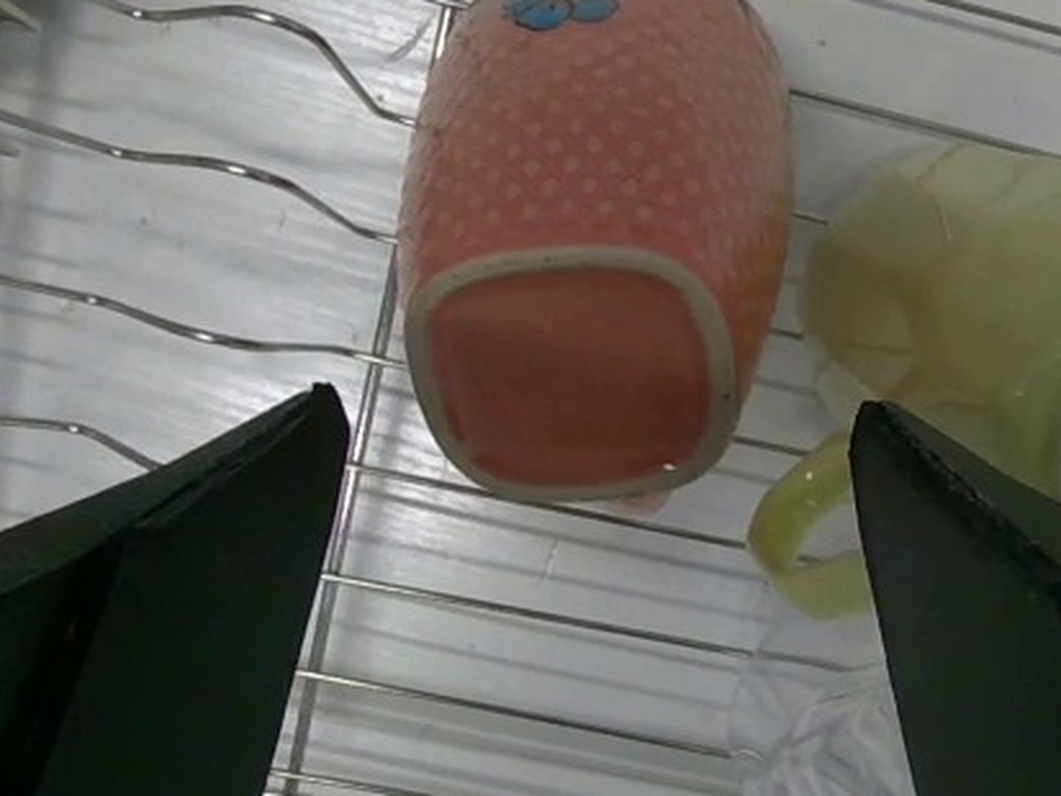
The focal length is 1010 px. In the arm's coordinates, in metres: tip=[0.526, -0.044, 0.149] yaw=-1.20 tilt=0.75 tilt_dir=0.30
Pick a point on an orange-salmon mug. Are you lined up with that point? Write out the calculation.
Orange-salmon mug: pixel (597, 204)
Where the gripper would land, going straight down: (595, 415)
Offset right in the picture: about 0.000 m
Offset up in the picture: about 0.032 m
Picture right, in the arm's axes = (cos(yaw), sin(yaw)) = (cos(-1.20), sin(-1.20)) = (0.362, -0.932)
Picture up, in the arm's axes = (-sin(yaw), cos(yaw)) = (0.932, 0.362)
Move = offset right * picture right + offset up * picture up = 0.000 * (0.362, -0.932) + 0.032 * (0.932, 0.362) = (0.030, 0.012) m
Target = tip + move = (0.526, -0.044) + (0.030, 0.012) = (0.556, -0.032) m
Length of the move = sqrt(0.030^2 + 0.012^2) = 0.032 m
Lined up (within 0.02 m)? 0.032 >= 0.02, so no
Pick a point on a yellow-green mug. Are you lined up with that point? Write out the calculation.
Yellow-green mug: pixel (825, 589)
Where the gripper would land, going straight down: (595, 415)
Offset right in the picture: about 0.050 m
Offset up in the picture: about -0.049 m
Picture right, in the arm's axes = (cos(yaw), sin(yaw)) = (cos(-1.20), sin(-1.20)) = (0.362, -0.932)
Picture up, in the arm's axes = (-sin(yaw), cos(yaw)) = (0.932, 0.362)
Move = offset right * picture right + offset up * picture up = 0.050 * (0.362, -0.932) + (-0.049) * (0.932, 0.362) = (-0.028, -0.064) m
Target = tip + move = (0.526, -0.044) + (-0.028, -0.064) = (0.498, -0.108) m
Length of the move = sqrt((-0.028)^2 + (-0.064)^2) = 0.070 m
Lined up (within 0.02 m)? 0.070 >= 0.02, so no
